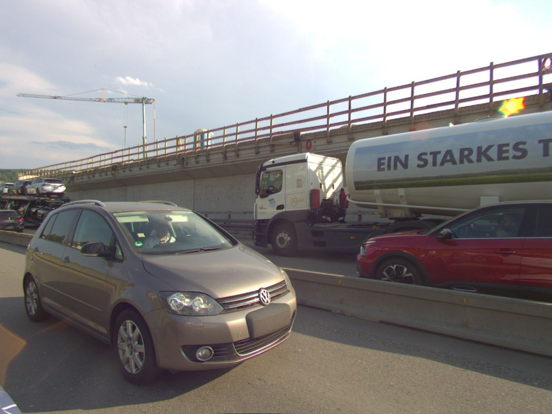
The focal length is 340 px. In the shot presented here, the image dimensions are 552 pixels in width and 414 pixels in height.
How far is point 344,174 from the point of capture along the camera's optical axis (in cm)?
1105

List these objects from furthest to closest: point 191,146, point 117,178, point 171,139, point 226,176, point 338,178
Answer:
1. point 117,178
2. point 191,146
3. point 171,139
4. point 226,176
5. point 338,178

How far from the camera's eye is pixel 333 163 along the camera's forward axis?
35.0 feet

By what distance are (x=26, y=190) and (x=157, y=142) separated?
1145cm

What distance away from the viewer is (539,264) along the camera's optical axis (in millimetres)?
4352

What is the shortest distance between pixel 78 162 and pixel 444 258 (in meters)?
38.5

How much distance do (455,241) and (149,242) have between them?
14.6 ft

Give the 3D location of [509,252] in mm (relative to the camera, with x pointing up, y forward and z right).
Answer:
(-556, 4544, 2928)

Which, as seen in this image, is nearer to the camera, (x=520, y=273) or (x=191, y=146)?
(x=520, y=273)

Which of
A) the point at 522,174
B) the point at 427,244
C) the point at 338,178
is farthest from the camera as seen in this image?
the point at 338,178

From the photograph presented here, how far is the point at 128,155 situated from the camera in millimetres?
28310

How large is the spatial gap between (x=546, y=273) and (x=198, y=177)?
2189cm

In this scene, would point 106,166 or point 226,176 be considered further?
point 106,166

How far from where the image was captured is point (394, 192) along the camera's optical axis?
28.3 ft

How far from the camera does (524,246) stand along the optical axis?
14.6ft

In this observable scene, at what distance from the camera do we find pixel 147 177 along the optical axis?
2707cm

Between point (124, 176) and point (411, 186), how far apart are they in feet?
87.1

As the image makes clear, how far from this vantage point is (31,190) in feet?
83.2

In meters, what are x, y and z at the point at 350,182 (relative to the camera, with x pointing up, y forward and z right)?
(0.77, 11.35, 2.39)

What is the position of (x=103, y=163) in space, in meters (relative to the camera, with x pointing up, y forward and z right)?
(3.94, 30.96, -15.99)

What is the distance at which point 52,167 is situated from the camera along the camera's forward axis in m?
39.3

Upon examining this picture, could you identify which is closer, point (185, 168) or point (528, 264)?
point (528, 264)

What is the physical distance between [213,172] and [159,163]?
5.72 meters
